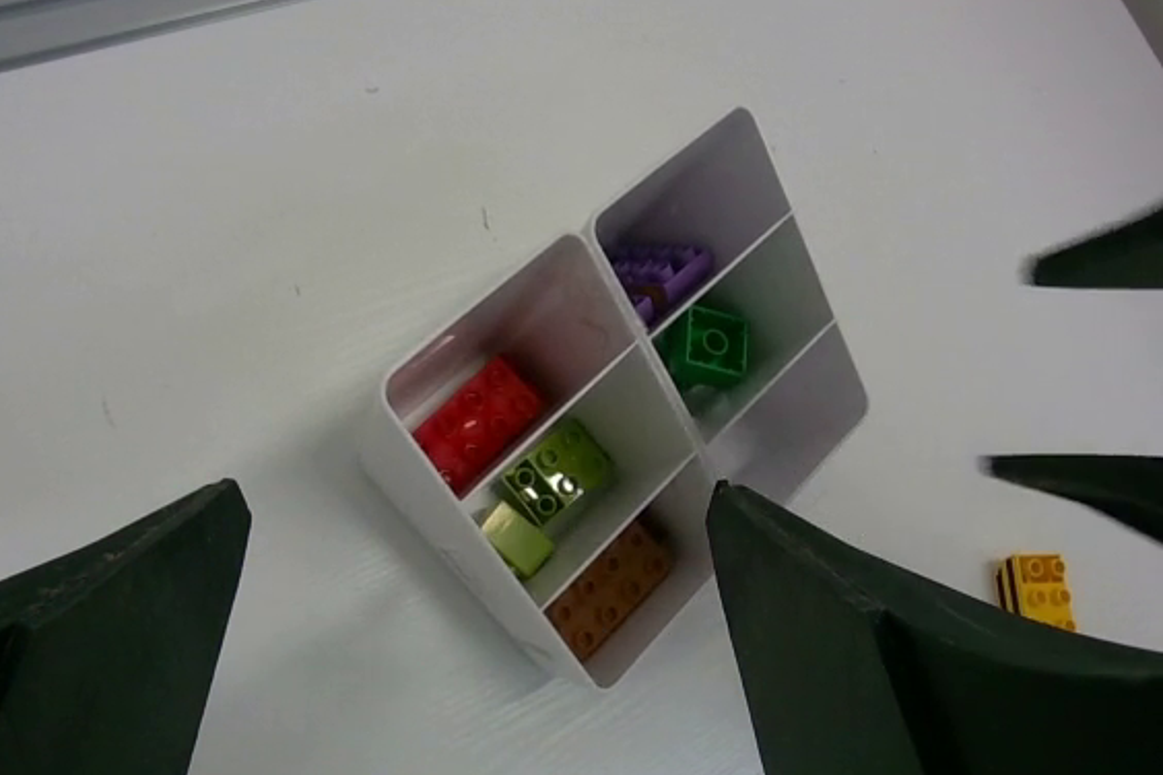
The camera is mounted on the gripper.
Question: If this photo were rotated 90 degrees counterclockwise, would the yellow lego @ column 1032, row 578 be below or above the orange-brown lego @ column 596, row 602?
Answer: above

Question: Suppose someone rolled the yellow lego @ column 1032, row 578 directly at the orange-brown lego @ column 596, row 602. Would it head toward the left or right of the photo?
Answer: left

